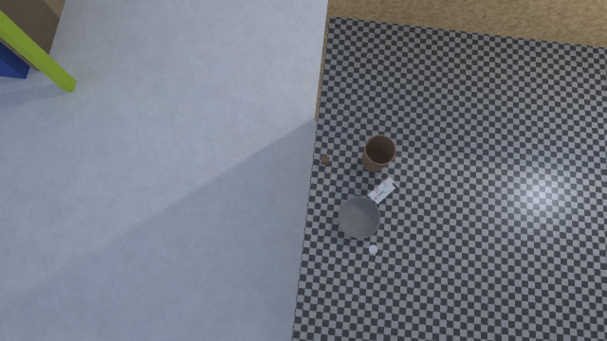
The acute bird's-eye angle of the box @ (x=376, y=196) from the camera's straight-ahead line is 46 deg.
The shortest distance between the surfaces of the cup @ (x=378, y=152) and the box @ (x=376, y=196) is 27mm.
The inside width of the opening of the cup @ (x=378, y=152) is 76mm.
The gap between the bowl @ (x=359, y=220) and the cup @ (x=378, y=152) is 78mm.
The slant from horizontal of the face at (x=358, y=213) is 0 deg.
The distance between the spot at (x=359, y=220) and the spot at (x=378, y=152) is 196mm.
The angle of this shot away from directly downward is 15 deg.
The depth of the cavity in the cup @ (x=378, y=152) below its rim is 97mm.
